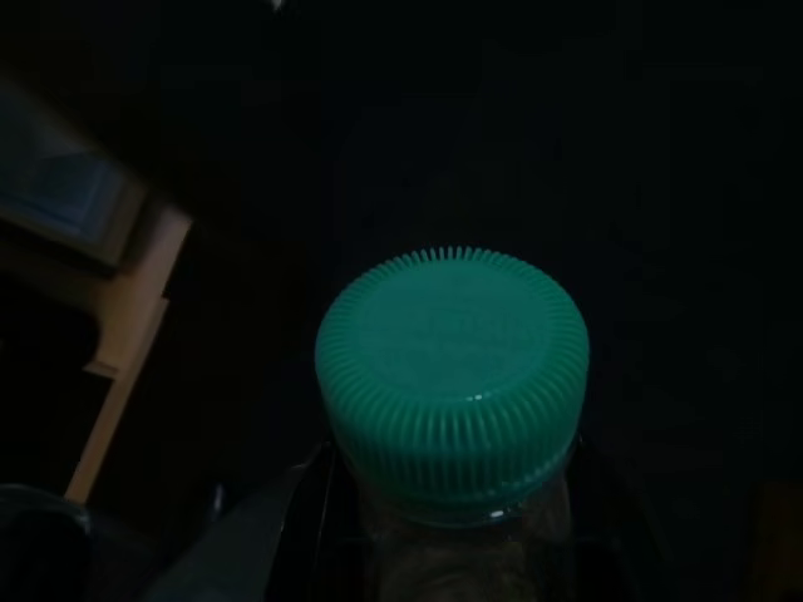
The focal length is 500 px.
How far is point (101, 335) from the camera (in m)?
0.626
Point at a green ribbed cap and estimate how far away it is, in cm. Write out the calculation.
Pixel: (453, 350)
Endpoints: (319, 380), (585, 380)
Size in the image = 585 - 319 = 266 px
True size ≈ 3.6 cm
Distance = focal length × true size / size in the image = 500 × 3.6 / 266 = 6.8 cm
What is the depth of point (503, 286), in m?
0.073
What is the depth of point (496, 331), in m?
0.066
